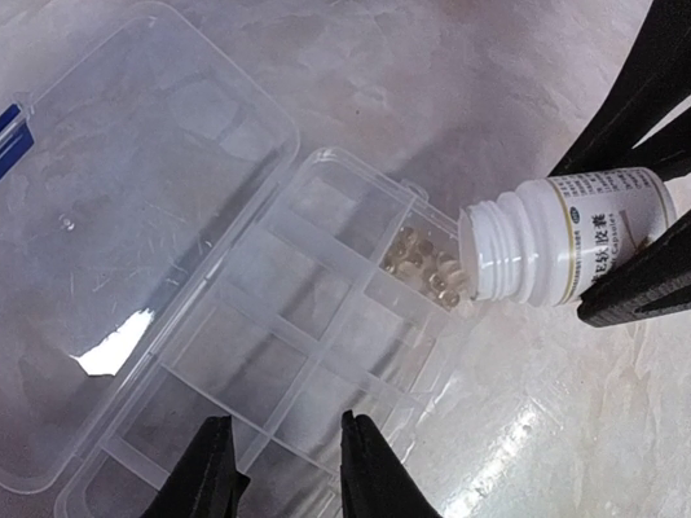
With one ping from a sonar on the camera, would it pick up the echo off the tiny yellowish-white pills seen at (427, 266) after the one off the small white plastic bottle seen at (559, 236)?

yes

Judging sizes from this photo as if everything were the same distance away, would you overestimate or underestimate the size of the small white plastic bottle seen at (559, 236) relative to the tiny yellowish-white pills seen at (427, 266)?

overestimate

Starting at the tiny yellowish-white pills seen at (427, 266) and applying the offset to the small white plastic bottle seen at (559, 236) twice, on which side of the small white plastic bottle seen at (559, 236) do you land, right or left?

right

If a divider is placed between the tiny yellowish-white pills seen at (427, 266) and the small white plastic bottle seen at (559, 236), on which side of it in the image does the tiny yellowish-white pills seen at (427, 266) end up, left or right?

left

